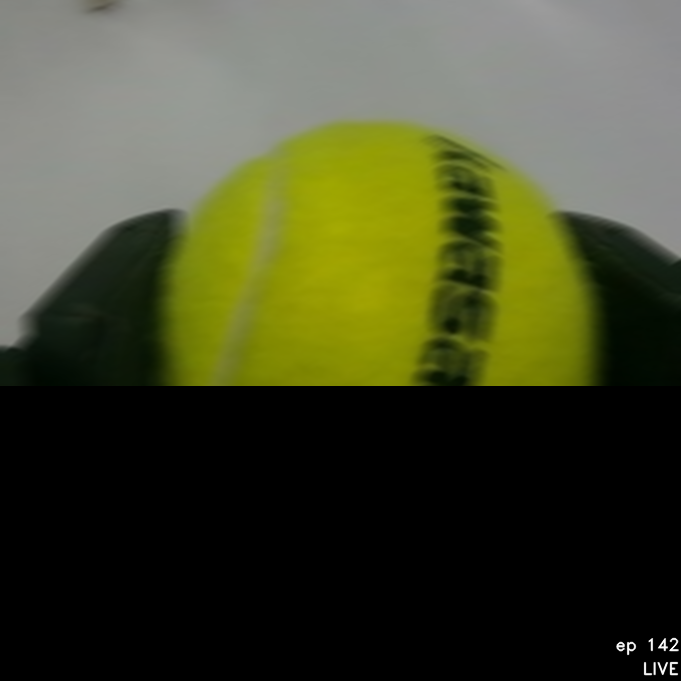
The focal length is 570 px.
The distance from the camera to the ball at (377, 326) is 6.4 centimetres.
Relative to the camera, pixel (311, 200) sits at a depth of 7.1 centimetres.
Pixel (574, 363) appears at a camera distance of 7.2 centimetres.
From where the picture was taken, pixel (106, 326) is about 6.6 centimetres away.
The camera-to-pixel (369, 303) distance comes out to 6.5 centimetres.
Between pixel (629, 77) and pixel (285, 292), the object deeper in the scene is pixel (629, 77).
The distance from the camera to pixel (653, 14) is 23.8 centimetres.
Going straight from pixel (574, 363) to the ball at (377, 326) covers 2.7 centimetres.
